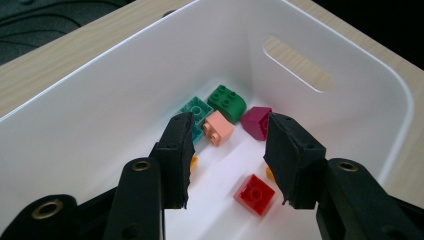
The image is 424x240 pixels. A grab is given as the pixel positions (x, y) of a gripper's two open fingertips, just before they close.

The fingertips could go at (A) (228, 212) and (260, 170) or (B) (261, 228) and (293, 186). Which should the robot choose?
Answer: A

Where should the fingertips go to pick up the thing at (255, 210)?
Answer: [[238, 215], [261, 175]]

